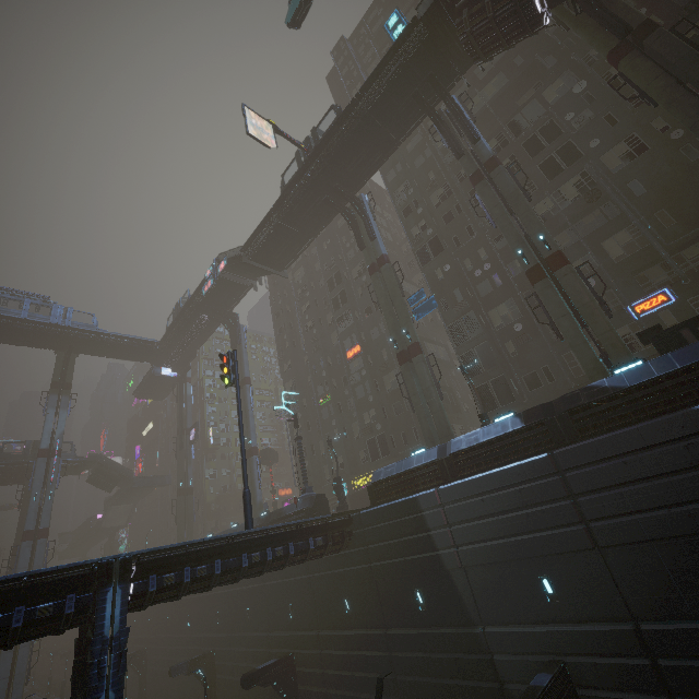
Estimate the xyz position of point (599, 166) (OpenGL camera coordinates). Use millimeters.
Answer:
(18264, 13389, -25578)

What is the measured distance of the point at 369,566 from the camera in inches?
804

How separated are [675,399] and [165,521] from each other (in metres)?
81.7

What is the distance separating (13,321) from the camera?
41.6 metres

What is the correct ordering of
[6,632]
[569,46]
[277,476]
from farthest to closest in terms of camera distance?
[277,476] → [569,46] → [6,632]

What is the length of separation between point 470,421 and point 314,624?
83.9ft

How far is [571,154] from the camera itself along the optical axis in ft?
89.5

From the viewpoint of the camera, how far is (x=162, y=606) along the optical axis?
40.0 metres

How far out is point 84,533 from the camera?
7619 centimetres

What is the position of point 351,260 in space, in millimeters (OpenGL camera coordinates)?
(208, 11318, -44438)

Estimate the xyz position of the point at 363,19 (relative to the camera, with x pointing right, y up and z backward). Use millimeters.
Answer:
(2009, 48625, -51438)

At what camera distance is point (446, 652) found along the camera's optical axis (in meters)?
16.6

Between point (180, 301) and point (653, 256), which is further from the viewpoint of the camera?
point (180, 301)

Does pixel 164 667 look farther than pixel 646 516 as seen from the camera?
Yes

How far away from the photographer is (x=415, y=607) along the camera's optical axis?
1808 cm

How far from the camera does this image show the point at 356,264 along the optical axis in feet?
143

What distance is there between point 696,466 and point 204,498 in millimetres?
67151

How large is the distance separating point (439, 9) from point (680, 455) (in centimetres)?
2867

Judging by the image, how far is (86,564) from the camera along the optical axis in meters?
13.5

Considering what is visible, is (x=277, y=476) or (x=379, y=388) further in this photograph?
(x=277, y=476)

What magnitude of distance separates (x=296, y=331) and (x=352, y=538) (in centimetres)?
3319

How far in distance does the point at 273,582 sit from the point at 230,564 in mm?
12729

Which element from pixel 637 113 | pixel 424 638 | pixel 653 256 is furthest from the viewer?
pixel 637 113
